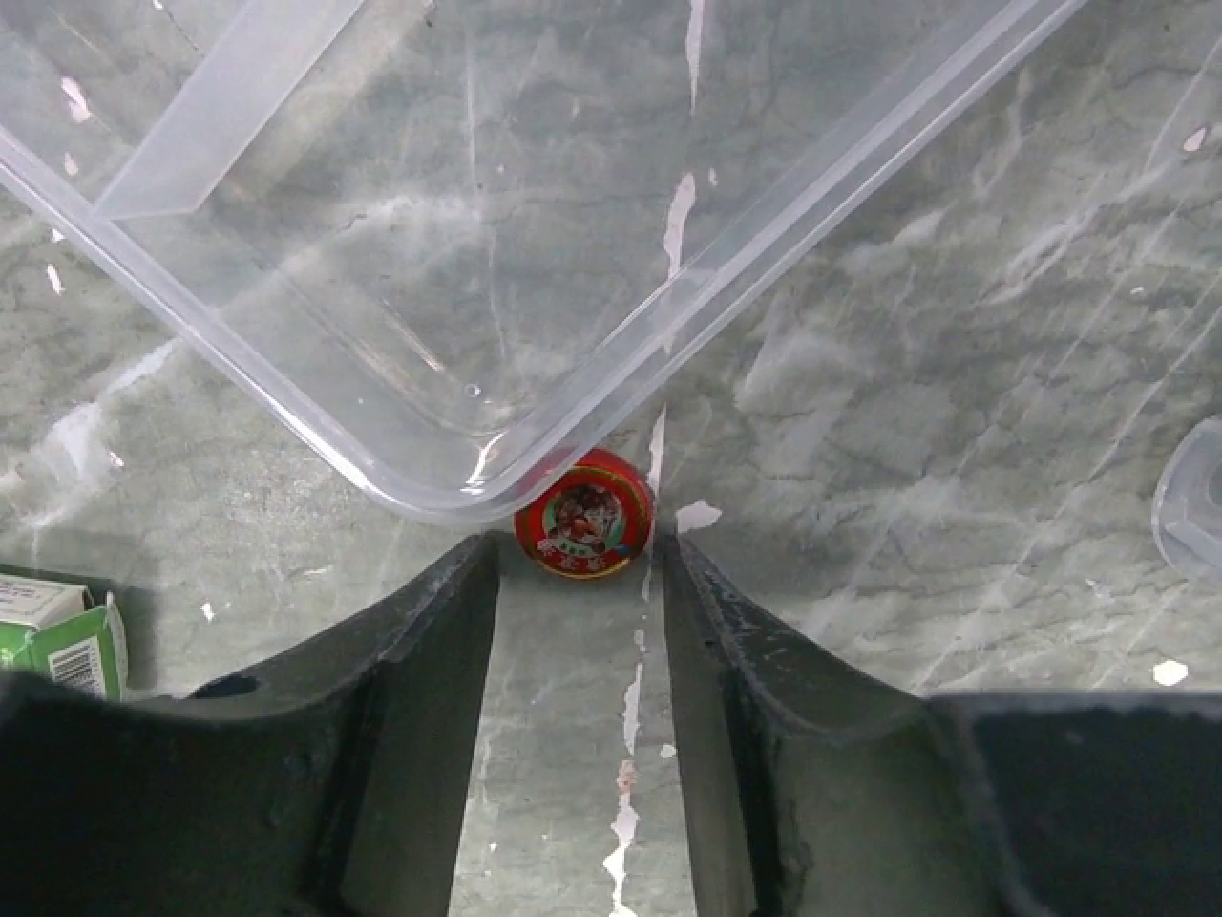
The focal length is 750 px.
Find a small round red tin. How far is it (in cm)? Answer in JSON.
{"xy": [583, 516], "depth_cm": 14.5}
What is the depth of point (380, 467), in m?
0.14
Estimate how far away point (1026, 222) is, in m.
0.13
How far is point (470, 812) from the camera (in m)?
0.18
